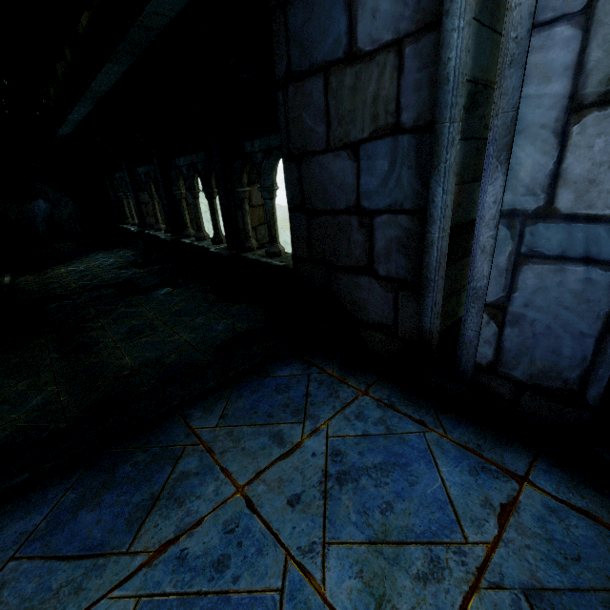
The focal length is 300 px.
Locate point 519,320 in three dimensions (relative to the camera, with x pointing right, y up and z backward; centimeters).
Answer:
(116, -9, -165)

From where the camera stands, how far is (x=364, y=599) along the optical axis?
1.17 meters

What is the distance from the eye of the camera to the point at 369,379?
2387 mm

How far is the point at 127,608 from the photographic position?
47.2 inches

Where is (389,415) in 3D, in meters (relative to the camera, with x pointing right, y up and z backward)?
(0.56, -0.73, -2.03)

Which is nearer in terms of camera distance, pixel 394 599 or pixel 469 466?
pixel 394 599

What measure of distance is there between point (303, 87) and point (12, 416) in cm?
479

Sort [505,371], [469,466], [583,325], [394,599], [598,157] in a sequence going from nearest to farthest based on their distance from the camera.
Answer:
[394,599]
[598,157]
[583,325]
[469,466]
[505,371]

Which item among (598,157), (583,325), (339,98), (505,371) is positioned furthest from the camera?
(339,98)

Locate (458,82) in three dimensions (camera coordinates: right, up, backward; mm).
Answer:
(771, 1114, -1527)

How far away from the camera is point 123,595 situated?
4.07 feet

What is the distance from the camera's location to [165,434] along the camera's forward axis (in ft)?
6.64

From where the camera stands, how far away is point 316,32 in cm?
199

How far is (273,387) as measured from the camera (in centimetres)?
239

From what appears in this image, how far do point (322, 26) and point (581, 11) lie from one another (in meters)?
1.40

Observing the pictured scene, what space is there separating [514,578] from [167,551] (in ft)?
4.77

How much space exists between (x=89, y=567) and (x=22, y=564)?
323mm

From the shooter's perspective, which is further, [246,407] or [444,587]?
[246,407]

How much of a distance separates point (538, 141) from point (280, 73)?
1.87 metres

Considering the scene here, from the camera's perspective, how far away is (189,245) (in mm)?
8297

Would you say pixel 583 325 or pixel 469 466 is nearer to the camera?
pixel 583 325

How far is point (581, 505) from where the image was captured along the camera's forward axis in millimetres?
1422

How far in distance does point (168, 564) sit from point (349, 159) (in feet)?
8.04
